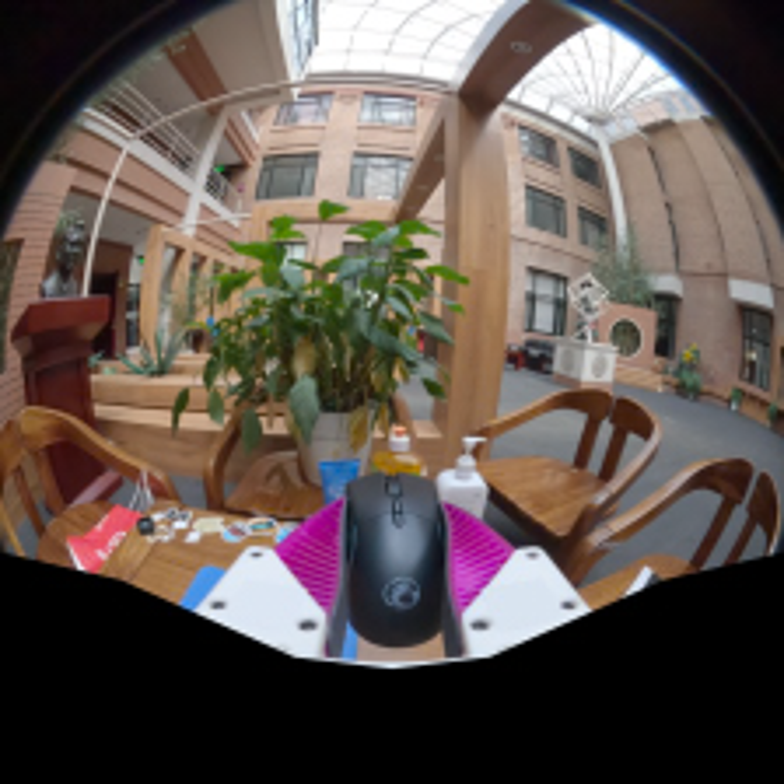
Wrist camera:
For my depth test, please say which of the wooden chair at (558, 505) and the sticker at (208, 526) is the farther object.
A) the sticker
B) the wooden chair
B
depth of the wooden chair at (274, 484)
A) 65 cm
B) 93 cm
B
